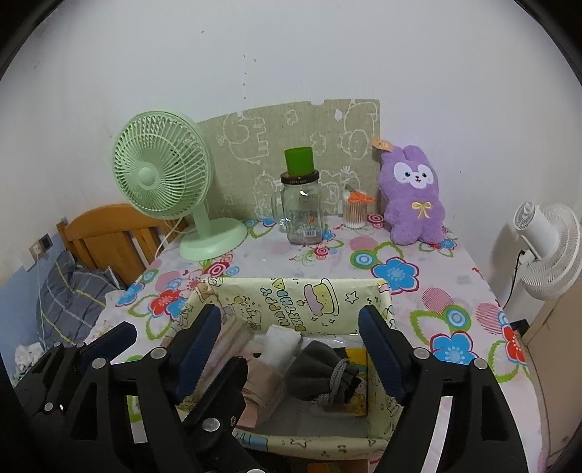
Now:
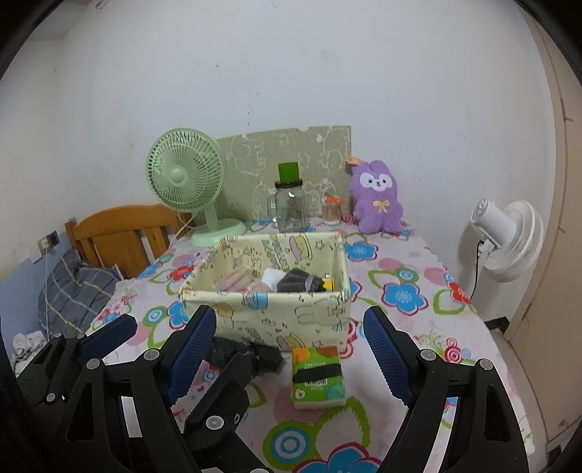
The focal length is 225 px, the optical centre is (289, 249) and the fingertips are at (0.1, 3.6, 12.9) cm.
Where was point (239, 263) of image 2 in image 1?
[230, 313]
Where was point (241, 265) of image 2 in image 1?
[233, 315]
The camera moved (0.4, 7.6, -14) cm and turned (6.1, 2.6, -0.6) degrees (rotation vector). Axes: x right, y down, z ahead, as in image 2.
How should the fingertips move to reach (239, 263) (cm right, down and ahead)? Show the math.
Same point in image 1: (230, 313)
Lens distortion: small
Corrected for the turn = (230, 313) rotated by (-6.1, -2.6, 0.6) degrees = (216, 340)
Disparity in y = 340 − 263 = 77 px
Pixels from centre = 340 − 249 = 91 px
Depth = (focal length × move down − pixels from centre × move ahead) ÷ disparity = (225 × 7.6 − 91 × (-14)) ÷ 77 = (1710 − (-1274)) ÷ 77 = 2984 ÷ 77 = 38.8 cm
Right of the camera = (x − centre x) × depth ÷ focal length = (239 − 289) × 38.8 ÷ 225 = -8.6 cm
Down from the camera = (y − centre y) × depth ÷ focal length = (263 − 249) × 38.8 ÷ 225 = 2.4 cm
From the fingertips = (right, down, depth) − fingertips = (-8.6, 2.4, 38.8) − (0.1, 3.6, 12.9) = (-8.7, -1.2, 25.9) cm
Between the fingers? no
